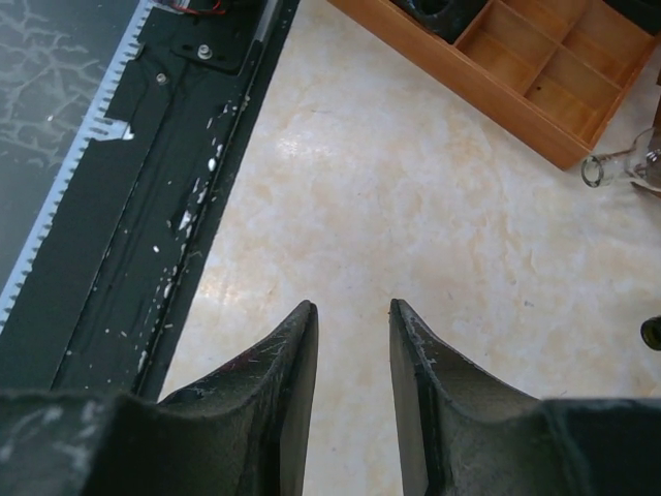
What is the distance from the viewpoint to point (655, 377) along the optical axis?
422 mm

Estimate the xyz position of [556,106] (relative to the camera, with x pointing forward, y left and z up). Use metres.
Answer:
(0.481, -0.253, 0.158)

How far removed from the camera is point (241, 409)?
0.219 feet

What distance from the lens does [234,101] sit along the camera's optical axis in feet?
1.501

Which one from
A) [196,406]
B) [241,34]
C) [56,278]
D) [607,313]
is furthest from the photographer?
[241,34]

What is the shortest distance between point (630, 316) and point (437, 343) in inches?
17.36

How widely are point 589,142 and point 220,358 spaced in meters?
0.413

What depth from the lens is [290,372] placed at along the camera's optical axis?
0.300 feet

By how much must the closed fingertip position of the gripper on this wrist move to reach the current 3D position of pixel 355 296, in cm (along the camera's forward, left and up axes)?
(27.2, -1.6, -2.4)

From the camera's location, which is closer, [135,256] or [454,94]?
[135,256]

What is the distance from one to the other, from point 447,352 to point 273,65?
43.9 cm

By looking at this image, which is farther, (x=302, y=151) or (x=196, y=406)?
(x=302, y=151)

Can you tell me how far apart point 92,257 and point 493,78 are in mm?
410

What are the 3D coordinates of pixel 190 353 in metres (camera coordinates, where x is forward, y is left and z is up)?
(0.400, 0.121, -0.092)

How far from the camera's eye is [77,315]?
39.4 cm

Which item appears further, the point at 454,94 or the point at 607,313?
the point at 454,94

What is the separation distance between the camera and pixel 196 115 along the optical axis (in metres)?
0.449

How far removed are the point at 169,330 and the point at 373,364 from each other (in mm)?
183

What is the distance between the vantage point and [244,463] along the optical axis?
0.056 m

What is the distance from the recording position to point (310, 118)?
1.512 feet

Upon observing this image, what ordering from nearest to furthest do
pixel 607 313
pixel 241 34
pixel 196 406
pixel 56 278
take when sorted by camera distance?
pixel 196 406 → pixel 56 278 → pixel 607 313 → pixel 241 34

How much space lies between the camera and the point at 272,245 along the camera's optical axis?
0.427 m

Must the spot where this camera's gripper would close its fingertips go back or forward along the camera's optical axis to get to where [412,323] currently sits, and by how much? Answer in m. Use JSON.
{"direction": "back", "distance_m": 0.030}

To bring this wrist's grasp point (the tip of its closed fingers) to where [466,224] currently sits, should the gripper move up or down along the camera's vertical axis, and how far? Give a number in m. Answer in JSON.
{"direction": "up", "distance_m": 0.045}

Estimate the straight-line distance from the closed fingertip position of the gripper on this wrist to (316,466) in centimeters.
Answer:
28.9

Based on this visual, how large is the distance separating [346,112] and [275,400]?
1.392ft

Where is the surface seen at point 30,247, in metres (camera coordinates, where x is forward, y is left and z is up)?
(0.405, 0.259, 0.000)
